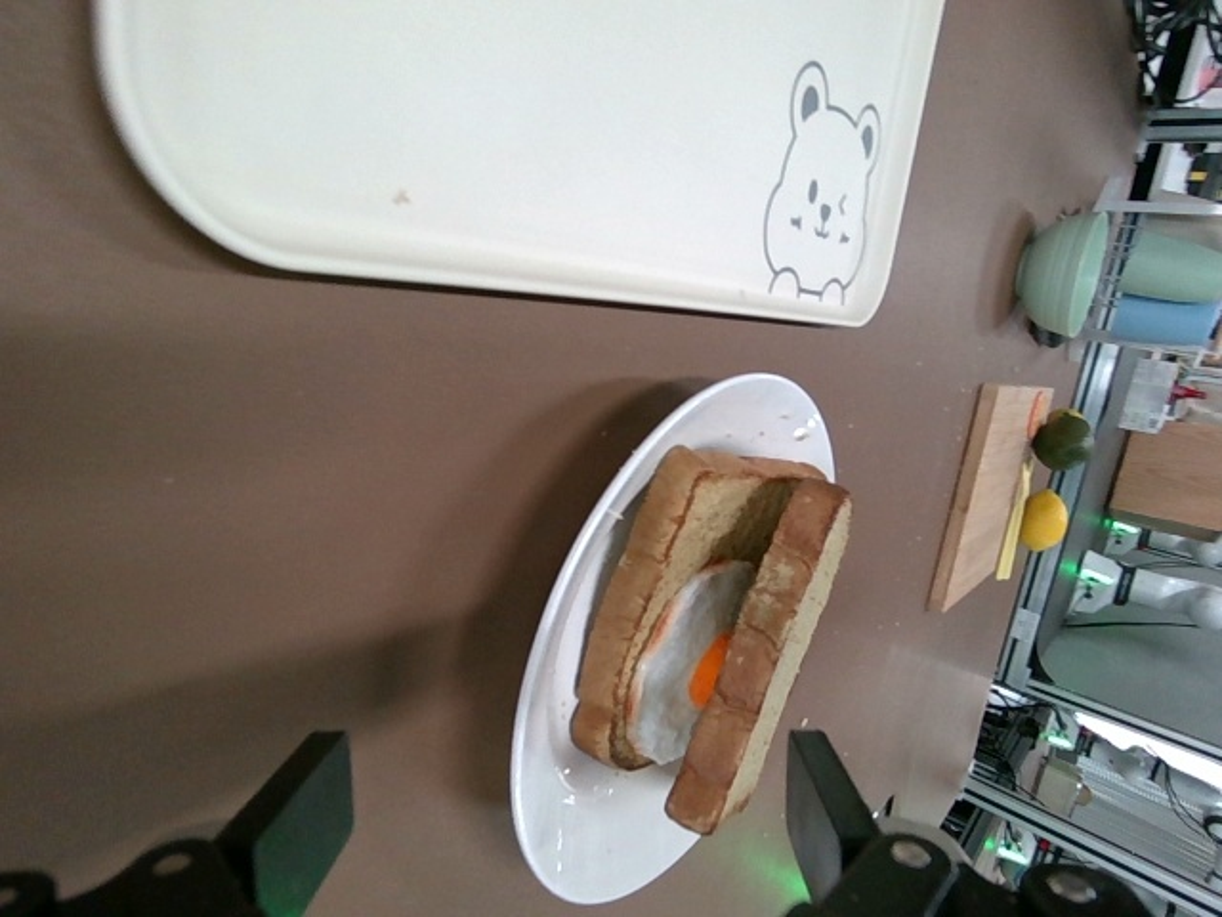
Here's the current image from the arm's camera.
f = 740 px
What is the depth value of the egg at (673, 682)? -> 294 millimetres
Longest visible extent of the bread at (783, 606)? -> 135 millimetres
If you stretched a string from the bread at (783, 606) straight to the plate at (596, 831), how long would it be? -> 140 millimetres
